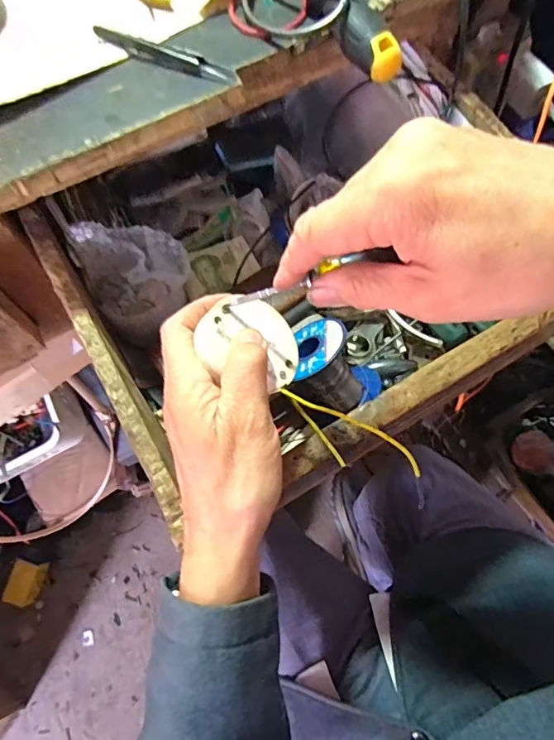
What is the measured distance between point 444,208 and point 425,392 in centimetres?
17.4

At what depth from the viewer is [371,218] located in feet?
0.621

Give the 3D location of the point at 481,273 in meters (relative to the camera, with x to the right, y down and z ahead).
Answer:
(0.079, -0.037, 0.185)

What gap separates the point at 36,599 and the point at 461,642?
86.6 centimetres

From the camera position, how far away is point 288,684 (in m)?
0.434

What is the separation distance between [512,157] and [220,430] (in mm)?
175

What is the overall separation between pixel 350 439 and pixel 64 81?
0.309 m

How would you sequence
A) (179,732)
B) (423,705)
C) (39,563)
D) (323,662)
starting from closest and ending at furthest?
(179,732)
(423,705)
(323,662)
(39,563)

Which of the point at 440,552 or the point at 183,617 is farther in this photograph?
the point at 440,552

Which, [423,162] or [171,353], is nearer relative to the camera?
[423,162]

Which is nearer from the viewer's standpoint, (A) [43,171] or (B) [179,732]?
(B) [179,732]

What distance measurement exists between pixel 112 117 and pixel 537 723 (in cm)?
45.3

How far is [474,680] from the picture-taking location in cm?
36.9

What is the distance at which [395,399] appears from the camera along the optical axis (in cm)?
32.7

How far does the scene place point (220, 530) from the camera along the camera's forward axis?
0.247 m

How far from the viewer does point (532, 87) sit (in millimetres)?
477

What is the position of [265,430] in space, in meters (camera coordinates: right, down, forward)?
(-0.006, 0.032, 0.250)

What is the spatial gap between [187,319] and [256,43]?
21.0 cm

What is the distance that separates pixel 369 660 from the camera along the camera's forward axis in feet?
1.421

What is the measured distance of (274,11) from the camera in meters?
0.350

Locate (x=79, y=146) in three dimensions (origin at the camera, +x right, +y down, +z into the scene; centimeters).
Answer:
(-12.4, -14.1, 30.2)

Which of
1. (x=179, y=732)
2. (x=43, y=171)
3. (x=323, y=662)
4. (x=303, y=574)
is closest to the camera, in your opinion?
(x=179, y=732)

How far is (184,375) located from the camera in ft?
0.866
